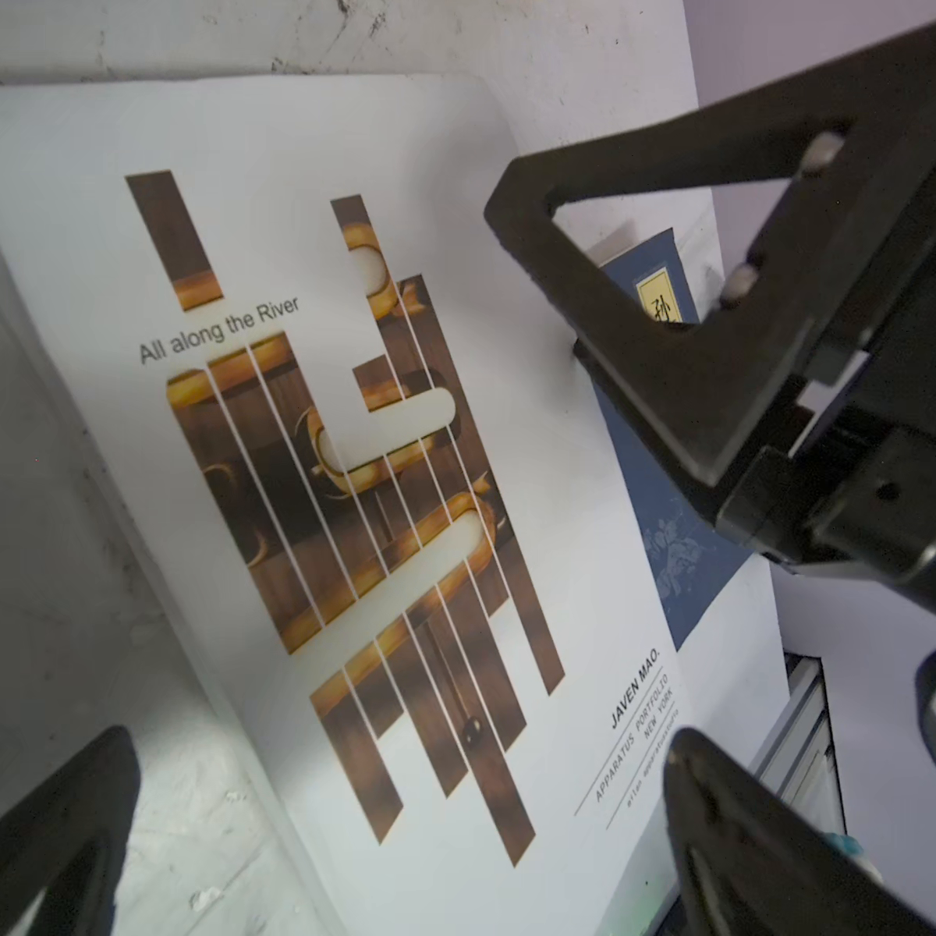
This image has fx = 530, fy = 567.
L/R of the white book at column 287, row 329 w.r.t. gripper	left
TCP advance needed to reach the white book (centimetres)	7.9
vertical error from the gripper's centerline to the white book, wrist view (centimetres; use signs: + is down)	-5.4
